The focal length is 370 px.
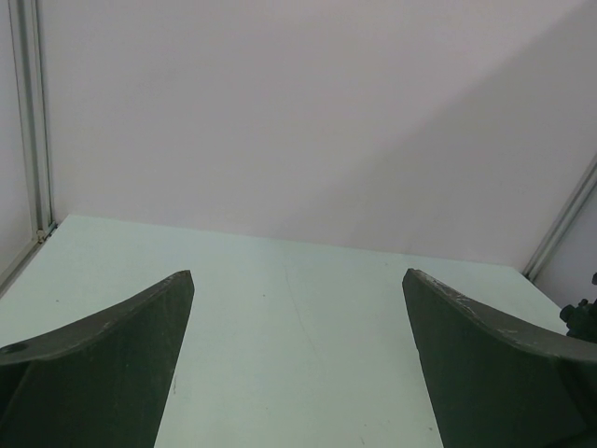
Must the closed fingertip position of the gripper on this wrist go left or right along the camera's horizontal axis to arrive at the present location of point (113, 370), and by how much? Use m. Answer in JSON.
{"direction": "left", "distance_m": 0.043}

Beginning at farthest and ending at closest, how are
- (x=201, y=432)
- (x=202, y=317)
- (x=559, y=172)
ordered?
(x=559, y=172) → (x=202, y=317) → (x=201, y=432)

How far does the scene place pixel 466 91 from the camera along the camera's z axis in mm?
740

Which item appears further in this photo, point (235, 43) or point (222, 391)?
point (235, 43)

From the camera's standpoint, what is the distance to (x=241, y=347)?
52.6 centimetres

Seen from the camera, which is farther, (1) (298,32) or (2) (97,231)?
(2) (97,231)

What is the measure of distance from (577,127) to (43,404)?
105.7cm

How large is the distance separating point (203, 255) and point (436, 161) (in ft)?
1.76

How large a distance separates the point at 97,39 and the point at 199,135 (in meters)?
0.22

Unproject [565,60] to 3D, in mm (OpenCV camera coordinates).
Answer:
(545, -344, 745)

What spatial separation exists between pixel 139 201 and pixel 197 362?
1.267ft

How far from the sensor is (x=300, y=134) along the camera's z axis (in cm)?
72.3

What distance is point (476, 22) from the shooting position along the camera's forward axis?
677 mm

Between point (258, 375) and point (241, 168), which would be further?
point (241, 168)

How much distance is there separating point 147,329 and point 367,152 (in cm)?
71.1

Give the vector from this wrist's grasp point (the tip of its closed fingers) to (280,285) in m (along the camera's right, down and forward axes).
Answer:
(-0.038, 0.090, 0.530)

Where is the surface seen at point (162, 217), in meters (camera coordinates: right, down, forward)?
(-0.288, -0.021, 0.754)

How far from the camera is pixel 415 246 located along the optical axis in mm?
915

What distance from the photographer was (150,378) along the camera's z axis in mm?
107

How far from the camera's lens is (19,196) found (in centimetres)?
62.2

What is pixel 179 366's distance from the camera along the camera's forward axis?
474 millimetres

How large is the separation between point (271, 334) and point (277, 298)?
0.09 meters

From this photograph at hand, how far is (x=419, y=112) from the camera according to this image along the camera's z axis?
744 mm

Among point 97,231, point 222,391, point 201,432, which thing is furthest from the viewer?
point 97,231

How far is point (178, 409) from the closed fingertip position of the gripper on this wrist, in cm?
36.4

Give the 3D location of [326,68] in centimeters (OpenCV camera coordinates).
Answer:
(4.7, -29.2, 67.0)

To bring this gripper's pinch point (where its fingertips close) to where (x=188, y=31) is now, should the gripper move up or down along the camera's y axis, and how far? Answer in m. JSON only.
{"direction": "up", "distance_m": 0.344}
